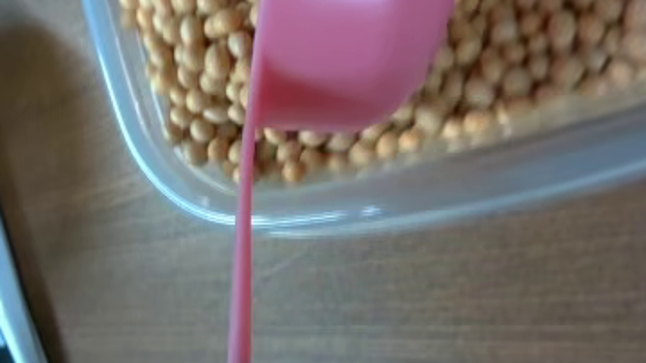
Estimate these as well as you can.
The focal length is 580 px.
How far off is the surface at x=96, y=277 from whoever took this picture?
268 mm

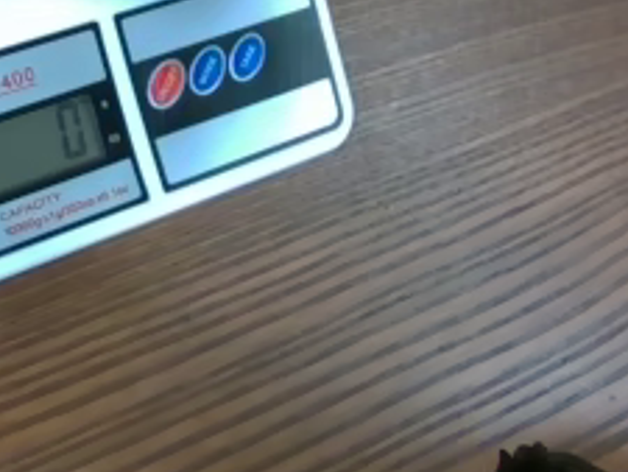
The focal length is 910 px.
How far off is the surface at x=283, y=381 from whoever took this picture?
307 mm

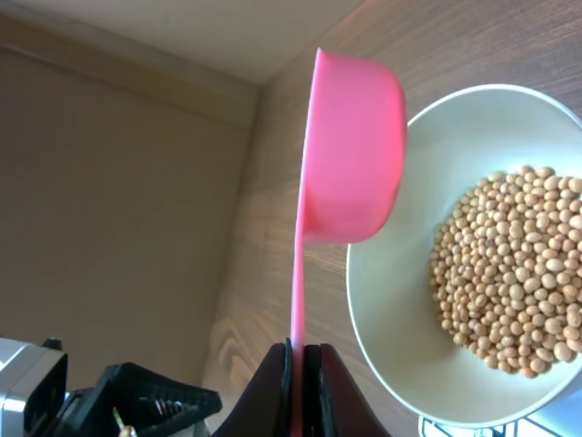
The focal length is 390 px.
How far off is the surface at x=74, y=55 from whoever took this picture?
844 mm

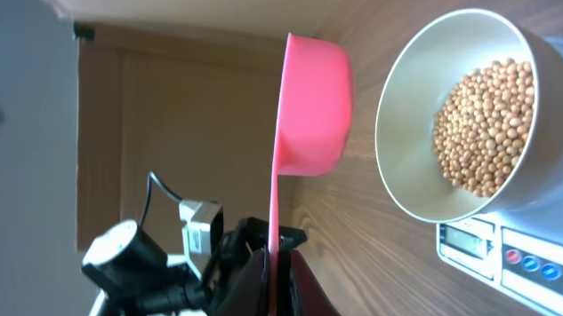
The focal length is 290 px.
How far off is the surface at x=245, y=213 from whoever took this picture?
1017 mm

